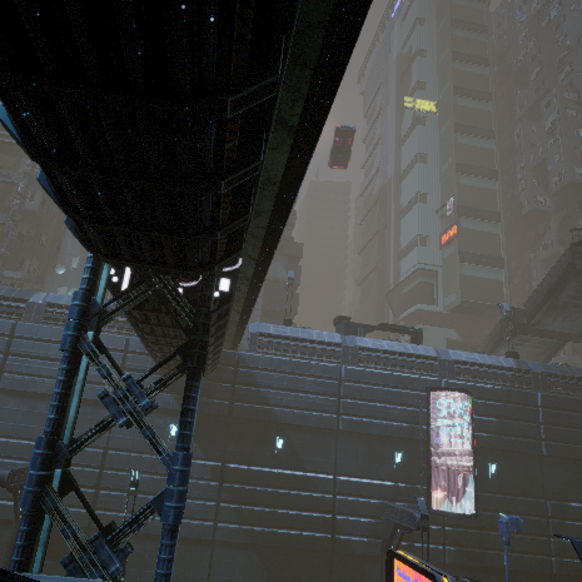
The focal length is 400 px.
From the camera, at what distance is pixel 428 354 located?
25.0 m

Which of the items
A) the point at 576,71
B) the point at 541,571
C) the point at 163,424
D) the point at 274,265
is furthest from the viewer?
the point at 576,71

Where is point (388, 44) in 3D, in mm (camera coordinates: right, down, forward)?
(16403, -42477, 76681)

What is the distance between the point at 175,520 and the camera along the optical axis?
6957 mm

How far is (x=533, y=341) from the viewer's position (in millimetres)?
32834

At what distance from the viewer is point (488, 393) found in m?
24.3

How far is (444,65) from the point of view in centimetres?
6025

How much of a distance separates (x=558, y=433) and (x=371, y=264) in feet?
142

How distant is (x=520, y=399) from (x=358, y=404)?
32.4 feet

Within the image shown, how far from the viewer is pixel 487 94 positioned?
58334mm

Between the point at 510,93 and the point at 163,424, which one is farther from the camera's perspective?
the point at 510,93

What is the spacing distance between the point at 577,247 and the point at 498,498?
16197mm

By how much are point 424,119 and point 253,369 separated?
164 ft

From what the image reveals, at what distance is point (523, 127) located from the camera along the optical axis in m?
64.9

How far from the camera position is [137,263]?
7.49 m

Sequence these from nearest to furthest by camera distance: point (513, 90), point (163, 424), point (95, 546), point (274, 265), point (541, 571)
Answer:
point (95, 546) < point (163, 424) < point (541, 571) < point (274, 265) < point (513, 90)

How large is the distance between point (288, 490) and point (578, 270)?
75.5 feet

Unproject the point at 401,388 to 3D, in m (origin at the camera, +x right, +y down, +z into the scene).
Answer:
(6.22, 5.75, 23.42)

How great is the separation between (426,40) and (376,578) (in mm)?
68785

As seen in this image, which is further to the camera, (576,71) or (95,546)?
(576,71)

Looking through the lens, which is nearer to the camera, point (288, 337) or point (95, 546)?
point (95, 546)

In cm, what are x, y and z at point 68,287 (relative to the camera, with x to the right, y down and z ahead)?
(-1961, -24, 3342)

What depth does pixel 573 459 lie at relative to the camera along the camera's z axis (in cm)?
2398
